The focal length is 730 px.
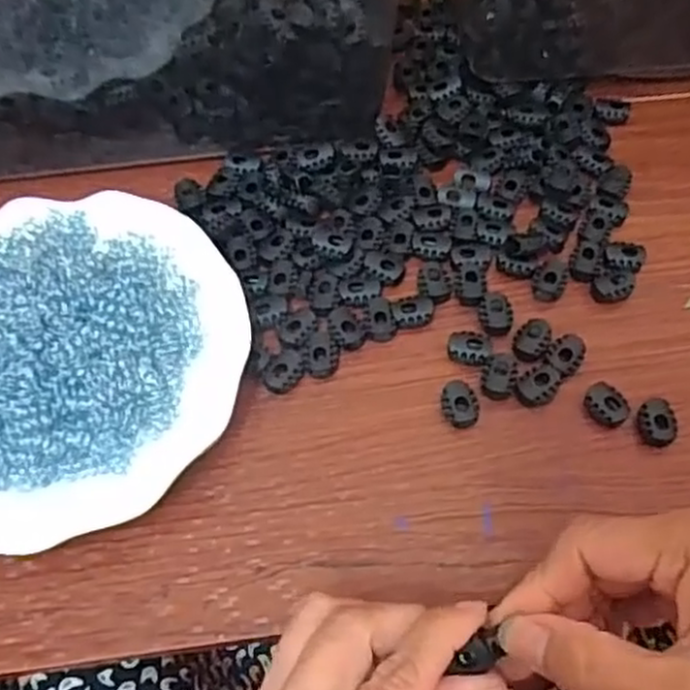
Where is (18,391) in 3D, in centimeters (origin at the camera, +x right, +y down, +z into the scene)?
(-14.6, 2.1, 33.9)

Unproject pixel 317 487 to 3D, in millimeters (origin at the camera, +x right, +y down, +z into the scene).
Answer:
(-13, 68, 348)

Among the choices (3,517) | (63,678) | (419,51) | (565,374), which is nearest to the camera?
(3,517)

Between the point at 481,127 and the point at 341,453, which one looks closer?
the point at 341,453

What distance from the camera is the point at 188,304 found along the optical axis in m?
0.371

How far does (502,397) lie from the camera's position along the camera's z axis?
35.8 centimetres

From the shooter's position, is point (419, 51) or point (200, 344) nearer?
point (200, 344)

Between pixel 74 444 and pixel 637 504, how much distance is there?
0.256 m

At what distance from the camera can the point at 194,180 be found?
428 millimetres

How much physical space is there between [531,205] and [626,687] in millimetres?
273

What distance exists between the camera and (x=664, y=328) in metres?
0.376

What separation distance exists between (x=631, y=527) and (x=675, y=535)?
0.049ft

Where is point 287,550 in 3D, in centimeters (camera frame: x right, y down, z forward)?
(-2.6, 9.3, 33.4)

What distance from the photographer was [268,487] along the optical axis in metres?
0.348

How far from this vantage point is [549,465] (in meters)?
0.342

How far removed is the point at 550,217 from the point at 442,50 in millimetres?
146

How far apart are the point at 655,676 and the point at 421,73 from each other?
0.370 meters

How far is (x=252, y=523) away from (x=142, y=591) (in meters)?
0.054

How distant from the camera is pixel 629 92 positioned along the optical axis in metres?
0.449

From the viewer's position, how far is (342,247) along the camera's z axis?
1.267 feet

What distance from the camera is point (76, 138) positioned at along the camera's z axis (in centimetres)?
41.9

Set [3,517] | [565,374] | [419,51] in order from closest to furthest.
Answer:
1. [3,517]
2. [565,374]
3. [419,51]

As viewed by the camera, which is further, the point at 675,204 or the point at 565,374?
the point at 675,204
